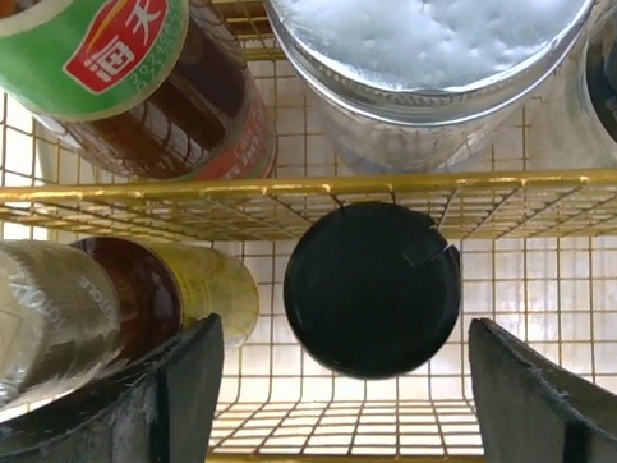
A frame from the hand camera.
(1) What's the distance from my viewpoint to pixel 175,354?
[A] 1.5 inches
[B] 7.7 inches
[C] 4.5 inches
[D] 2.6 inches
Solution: [C]
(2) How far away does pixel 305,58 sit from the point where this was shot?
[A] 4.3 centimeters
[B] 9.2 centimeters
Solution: [B]
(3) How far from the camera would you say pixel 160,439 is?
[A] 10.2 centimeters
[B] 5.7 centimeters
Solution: [A]
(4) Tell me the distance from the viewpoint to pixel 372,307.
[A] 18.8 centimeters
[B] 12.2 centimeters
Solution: [B]
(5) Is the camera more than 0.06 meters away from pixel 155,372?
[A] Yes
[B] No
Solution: [A]
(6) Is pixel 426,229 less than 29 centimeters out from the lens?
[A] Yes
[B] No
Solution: [A]
